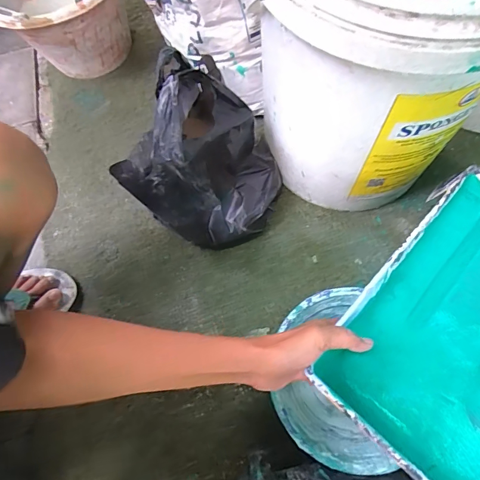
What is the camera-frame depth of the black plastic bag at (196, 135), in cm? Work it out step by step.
Edge pixels: (213, 60), (148, 210)
Physical size across the line of sight ~ 21.1 cm
Size in the image = sqrt((213 - 148)**2 + (210 - 60)**2) = 163 px
Focal length ~ 390 px
Distance = focal length * physical size / size in the image = 390 * 21.1 / 163 = 50.5 cm
